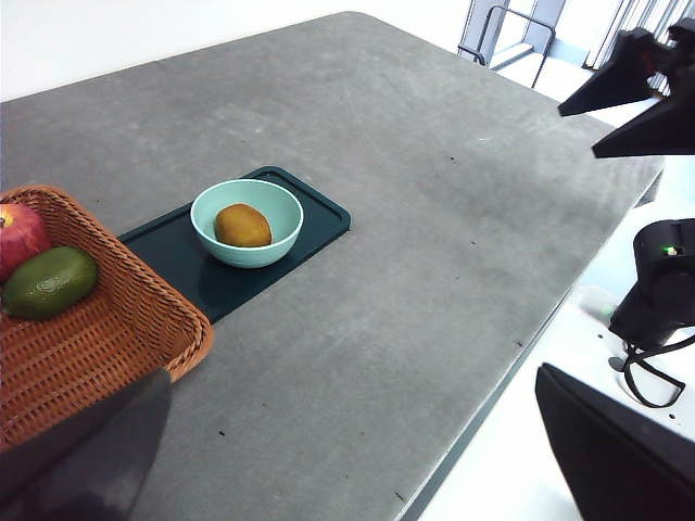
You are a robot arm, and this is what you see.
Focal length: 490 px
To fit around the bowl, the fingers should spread 12 cm.
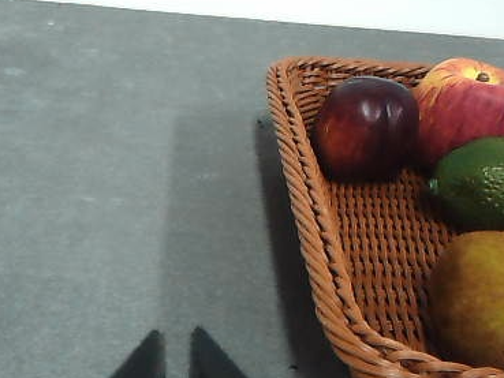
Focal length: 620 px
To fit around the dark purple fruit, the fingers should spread 6 cm.
